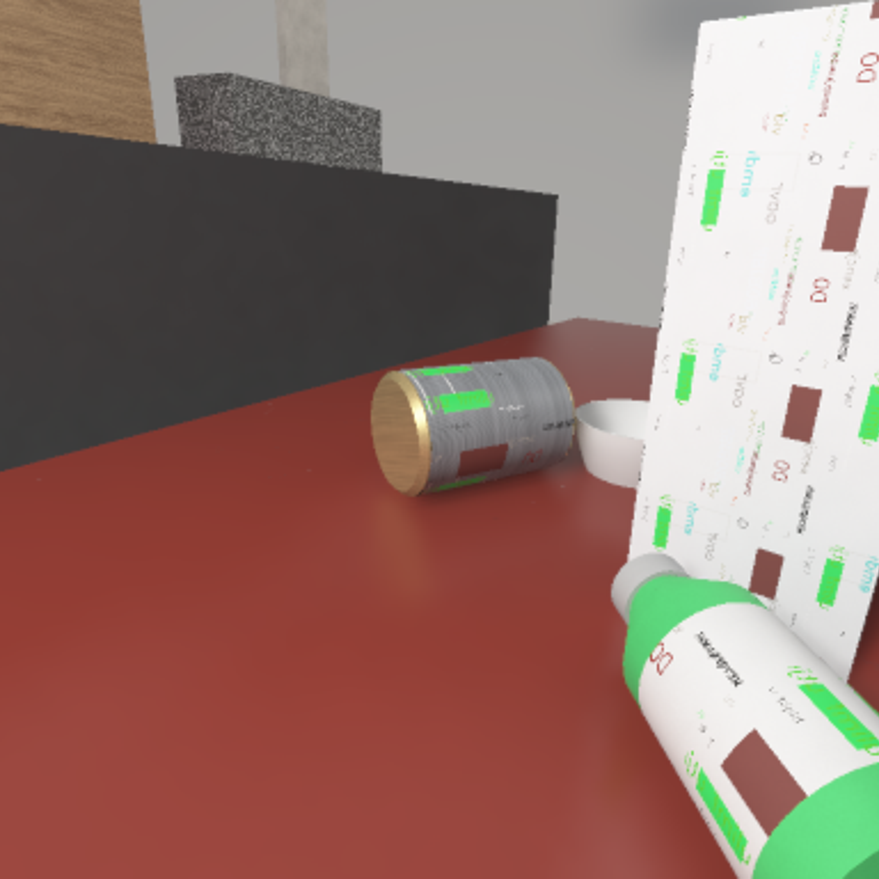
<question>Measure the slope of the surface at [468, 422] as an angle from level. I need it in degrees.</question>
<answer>approximately 67°</answer>
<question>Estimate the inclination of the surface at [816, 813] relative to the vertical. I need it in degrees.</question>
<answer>approximately 47°</answer>
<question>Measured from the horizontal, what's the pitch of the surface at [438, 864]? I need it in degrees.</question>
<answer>approximately 0°</answer>
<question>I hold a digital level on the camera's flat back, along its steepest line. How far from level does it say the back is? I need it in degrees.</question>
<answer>approximately 70°</answer>
